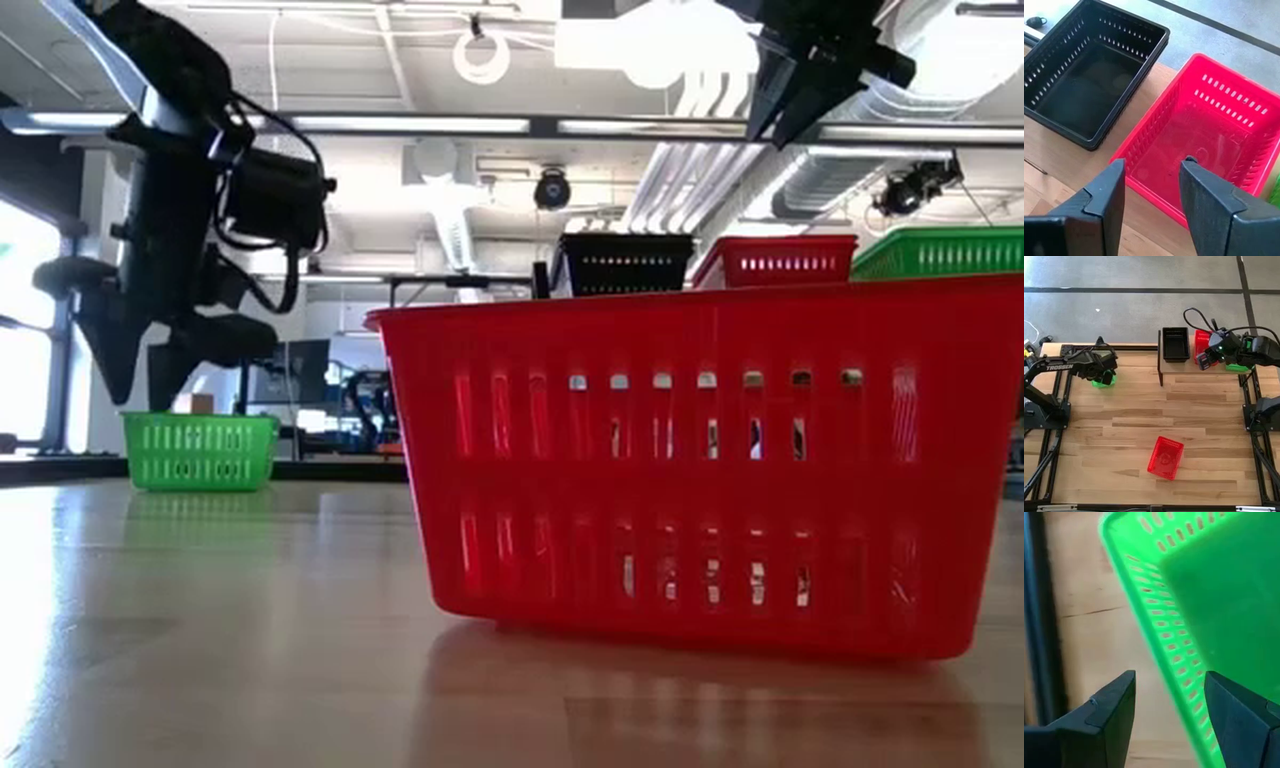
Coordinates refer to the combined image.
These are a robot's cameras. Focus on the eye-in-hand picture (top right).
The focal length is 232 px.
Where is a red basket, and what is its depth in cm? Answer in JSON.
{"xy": [1212, 145], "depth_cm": 27.6}
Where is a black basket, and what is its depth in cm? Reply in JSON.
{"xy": [1083, 75], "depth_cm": 29.7}
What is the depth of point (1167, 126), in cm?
28.6
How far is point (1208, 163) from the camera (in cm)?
27.0
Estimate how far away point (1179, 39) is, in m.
1.624
